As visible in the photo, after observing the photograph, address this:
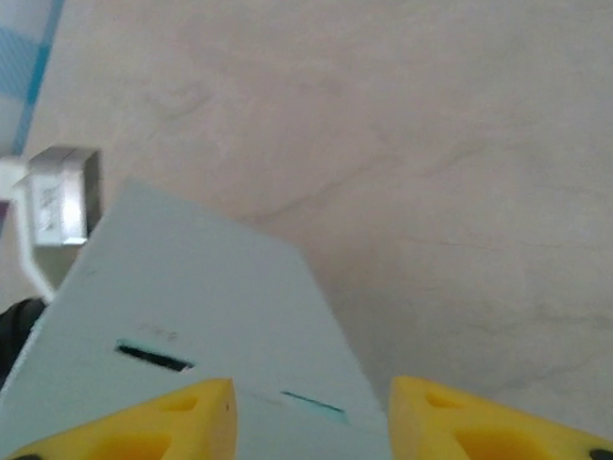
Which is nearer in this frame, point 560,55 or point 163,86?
point 560,55

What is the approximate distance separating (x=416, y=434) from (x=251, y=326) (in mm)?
105

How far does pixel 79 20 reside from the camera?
60.3 centimetres

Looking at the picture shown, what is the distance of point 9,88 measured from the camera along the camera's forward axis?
2.155ft

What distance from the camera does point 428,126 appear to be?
0.332 m

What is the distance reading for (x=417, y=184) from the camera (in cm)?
33.1

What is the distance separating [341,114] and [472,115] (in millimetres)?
100

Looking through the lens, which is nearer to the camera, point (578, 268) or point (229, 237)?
point (229, 237)

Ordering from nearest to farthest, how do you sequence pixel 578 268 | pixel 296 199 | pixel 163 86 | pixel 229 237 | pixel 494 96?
pixel 229 237 < pixel 578 268 < pixel 494 96 < pixel 296 199 < pixel 163 86

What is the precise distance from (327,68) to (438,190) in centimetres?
14.0

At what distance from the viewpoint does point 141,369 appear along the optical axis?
0.421ft

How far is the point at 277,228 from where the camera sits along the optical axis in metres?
0.389

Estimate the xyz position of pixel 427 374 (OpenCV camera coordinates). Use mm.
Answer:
(77, 93, 310)

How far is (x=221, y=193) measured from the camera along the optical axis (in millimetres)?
429

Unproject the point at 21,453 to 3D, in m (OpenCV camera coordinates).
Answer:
(-0.039, 0.031, 0.066)

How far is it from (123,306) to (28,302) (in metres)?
0.140

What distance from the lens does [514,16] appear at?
310 millimetres
